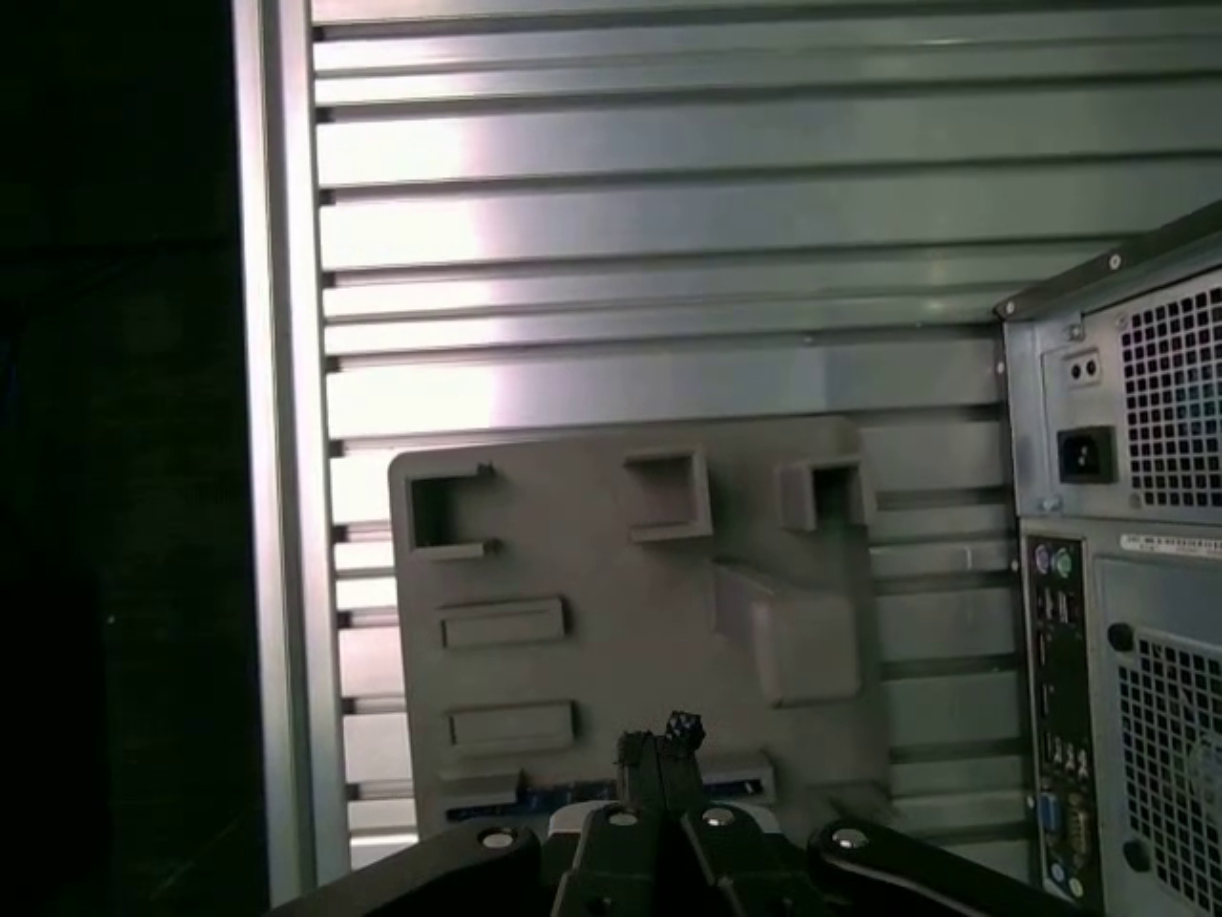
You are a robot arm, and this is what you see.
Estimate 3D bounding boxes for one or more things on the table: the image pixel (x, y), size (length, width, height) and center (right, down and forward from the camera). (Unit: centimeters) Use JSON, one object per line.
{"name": "gray plastic board", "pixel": [558, 600], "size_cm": [21.3, 18.1, 14.5], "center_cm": [1.5, 7.6, 27.7]}

